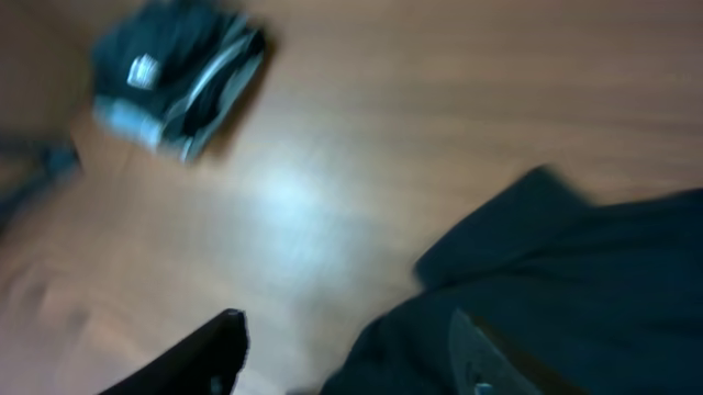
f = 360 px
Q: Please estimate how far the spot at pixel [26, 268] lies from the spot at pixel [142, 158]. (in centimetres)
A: 29.1
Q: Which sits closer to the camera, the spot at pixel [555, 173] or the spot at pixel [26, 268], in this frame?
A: spot at pixel [555, 173]
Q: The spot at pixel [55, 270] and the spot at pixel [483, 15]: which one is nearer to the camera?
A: spot at pixel [483, 15]
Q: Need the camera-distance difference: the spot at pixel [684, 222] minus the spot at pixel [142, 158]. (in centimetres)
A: -30.3
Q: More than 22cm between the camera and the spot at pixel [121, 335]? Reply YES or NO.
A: YES.
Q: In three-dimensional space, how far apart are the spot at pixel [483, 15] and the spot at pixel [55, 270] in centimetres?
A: 79.1
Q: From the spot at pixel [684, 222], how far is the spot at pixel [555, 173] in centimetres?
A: 11.3
